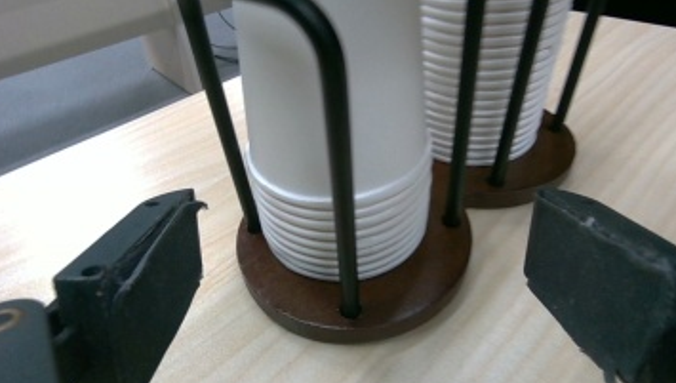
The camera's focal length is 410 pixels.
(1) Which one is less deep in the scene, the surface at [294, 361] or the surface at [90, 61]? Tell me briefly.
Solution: The surface at [294, 361] is in front.
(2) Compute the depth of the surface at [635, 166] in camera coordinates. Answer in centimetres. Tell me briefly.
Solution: About 22.5 cm from the camera.
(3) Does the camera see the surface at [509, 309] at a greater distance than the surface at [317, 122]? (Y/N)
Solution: Y.
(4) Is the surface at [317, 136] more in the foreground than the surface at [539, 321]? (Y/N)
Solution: Y.
